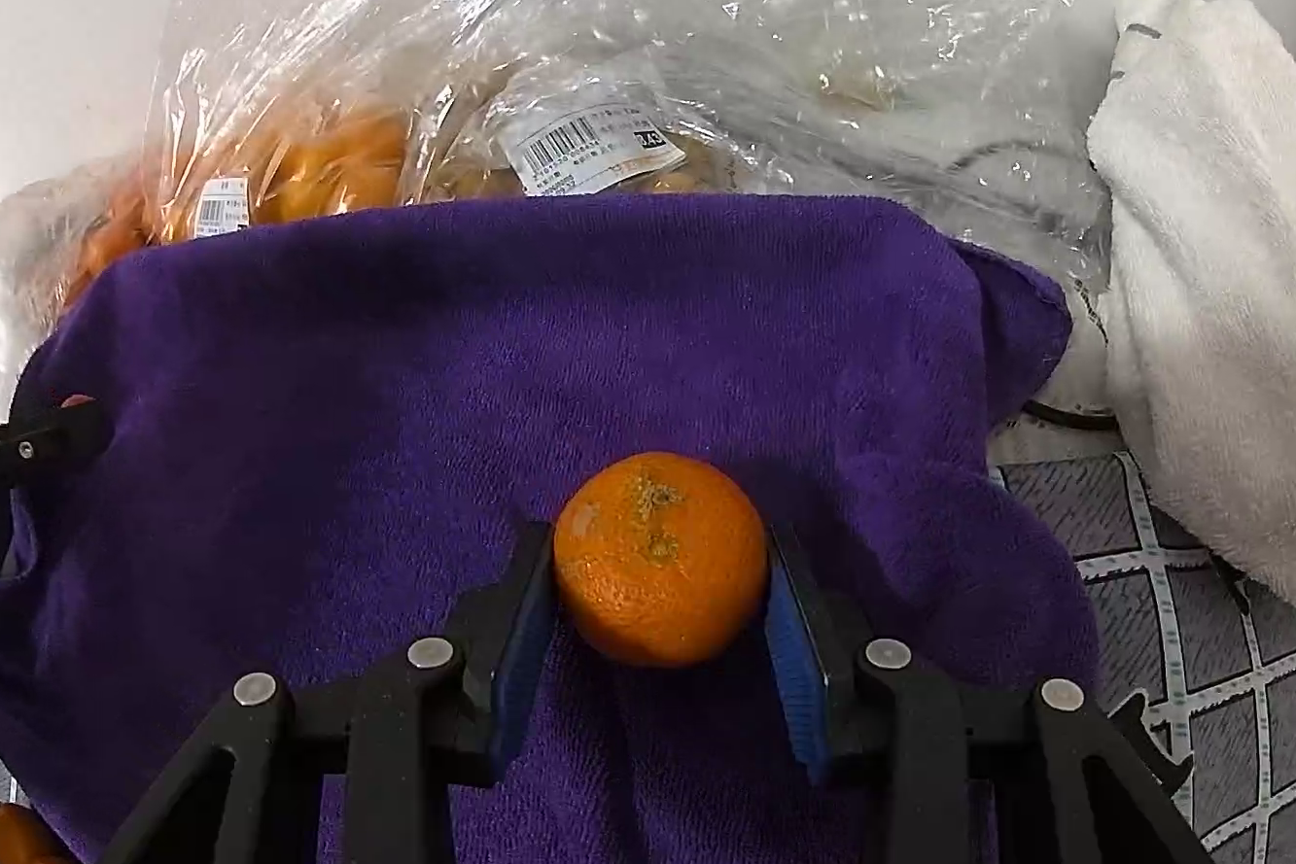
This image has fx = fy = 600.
Question: Before I do anything, I need to know how wide the orange mandarin is.
(1) 5.7 centimetres
(2) 3.8 centimetres
(3) 8.4 centimetres
Answer: 2

Question: Checking: how far is the orange mandarin from my camera right now?
(1) 18.1 centimetres
(2) 63.6 centimetres
(3) 33.9 centimetres
(4) 9.7 centimetres
Answer: 4

